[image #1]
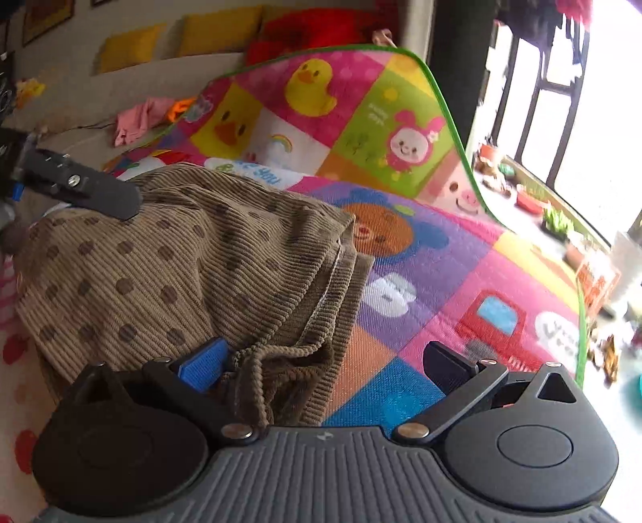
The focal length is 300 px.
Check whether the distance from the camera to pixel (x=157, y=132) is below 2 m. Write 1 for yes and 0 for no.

1

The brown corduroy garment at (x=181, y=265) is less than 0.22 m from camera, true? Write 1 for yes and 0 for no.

1

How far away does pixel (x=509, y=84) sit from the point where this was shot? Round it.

2.42 m

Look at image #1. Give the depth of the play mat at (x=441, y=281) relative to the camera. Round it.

0.24 m

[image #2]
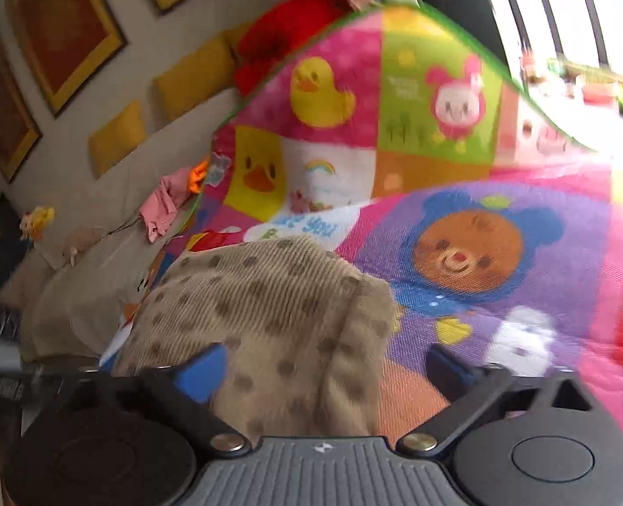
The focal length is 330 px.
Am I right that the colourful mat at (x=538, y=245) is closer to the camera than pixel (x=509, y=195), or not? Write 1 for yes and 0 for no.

1

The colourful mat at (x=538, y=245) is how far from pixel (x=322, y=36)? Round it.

0.44 m

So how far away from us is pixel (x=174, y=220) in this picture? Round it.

0.90 m

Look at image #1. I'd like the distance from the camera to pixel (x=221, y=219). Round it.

0.18 m

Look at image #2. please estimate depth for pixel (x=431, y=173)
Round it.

0.48 m

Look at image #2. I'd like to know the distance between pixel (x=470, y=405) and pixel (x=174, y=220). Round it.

0.95 m

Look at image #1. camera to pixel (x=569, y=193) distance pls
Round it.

1.81 m

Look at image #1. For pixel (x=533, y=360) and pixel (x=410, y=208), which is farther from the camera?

pixel (x=410, y=208)

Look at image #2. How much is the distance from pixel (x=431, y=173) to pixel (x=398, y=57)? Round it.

0.19 m

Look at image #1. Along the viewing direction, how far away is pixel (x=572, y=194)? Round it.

1.77 m

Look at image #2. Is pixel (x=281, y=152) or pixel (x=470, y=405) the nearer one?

pixel (x=470, y=405)

